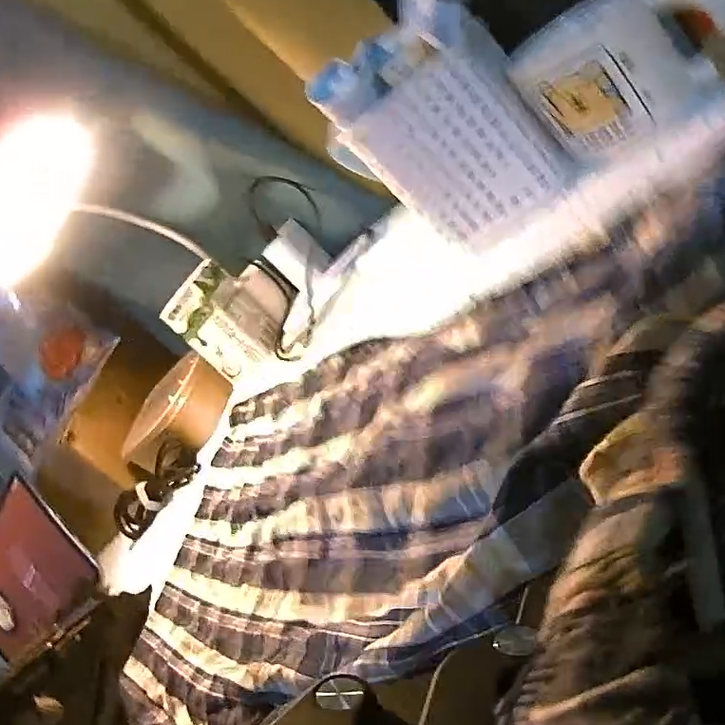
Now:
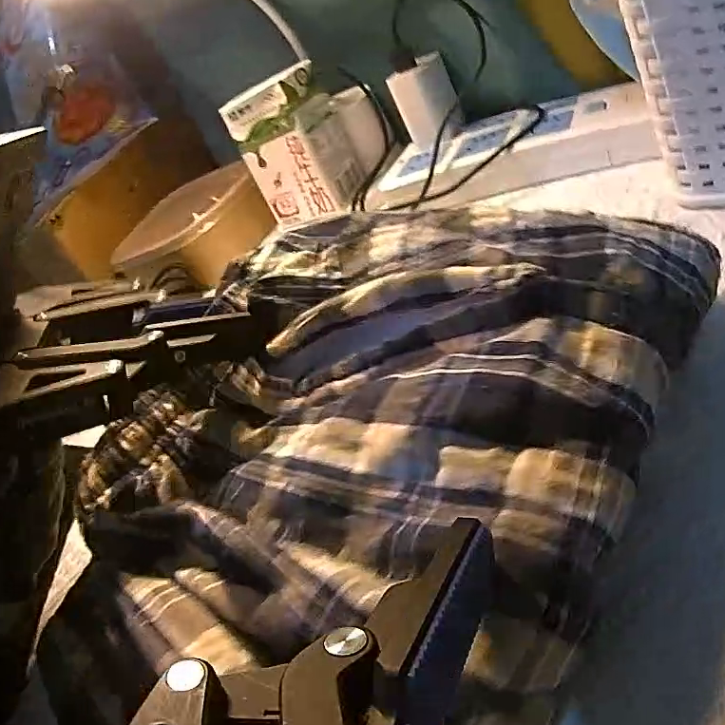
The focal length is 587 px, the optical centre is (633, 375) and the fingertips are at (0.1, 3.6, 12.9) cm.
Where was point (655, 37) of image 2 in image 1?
[381, 162]
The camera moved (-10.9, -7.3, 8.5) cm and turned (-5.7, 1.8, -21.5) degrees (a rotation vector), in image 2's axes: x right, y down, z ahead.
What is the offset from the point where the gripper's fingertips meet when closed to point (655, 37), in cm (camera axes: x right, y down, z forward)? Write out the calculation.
In image 1: (381, 162)
Lens distortion: too large to triangulate
Estimated depth: about 21.1 cm
Right of the camera: about 0.9 cm
Down from the camera: about -13.8 cm
From the fingertips = (right, down, depth) - fingertips = (0.9, -13.8, 21.1) - (0.1, 3.6, 12.9) = (0.8, -17.4, 8.2) cm
Is that point where the fingertips would close? no
